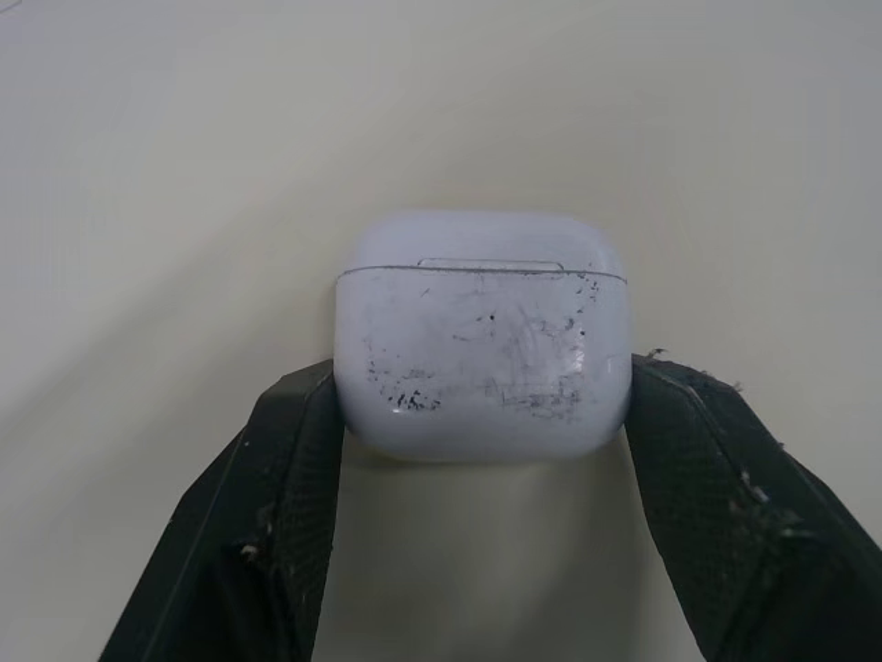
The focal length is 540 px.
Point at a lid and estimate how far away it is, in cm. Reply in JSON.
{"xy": [421, 237], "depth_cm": 8.9}
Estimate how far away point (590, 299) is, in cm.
8.6
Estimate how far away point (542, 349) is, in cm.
8.3
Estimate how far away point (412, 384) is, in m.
0.08
